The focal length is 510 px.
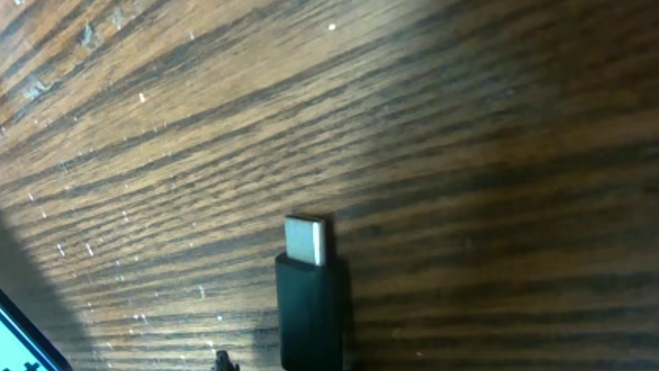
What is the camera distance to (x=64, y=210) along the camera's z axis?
0.12m

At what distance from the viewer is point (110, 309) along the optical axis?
126 millimetres

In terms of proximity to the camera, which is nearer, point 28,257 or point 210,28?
point 210,28

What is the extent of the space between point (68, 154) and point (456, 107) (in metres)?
0.09

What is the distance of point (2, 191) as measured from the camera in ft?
0.42

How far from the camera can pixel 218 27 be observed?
0.08 metres

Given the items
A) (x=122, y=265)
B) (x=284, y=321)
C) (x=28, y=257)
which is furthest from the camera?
(x=28, y=257)

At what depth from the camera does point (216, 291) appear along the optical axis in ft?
0.34

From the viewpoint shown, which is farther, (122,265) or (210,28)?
(122,265)

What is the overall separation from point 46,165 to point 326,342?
0.258 feet

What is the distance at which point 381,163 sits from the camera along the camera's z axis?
0.247 feet

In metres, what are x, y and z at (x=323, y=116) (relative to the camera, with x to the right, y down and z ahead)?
(-0.001, -0.010, 0.077)

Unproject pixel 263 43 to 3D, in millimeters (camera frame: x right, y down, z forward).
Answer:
(-10, -21, 77)

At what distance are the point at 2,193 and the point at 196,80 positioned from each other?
0.08 m

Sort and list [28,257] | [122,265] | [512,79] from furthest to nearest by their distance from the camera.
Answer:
[28,257] → [122,265] → [512,79]

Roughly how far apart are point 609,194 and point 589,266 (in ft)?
0.03

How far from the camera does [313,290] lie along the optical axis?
8.2 cm

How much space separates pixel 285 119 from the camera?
0.08 metres

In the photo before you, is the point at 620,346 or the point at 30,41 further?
the point at 30,41

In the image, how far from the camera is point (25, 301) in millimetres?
147

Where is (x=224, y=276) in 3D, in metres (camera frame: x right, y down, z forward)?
(-0.021, 0.018, 0.100)

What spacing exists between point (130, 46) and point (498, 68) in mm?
62
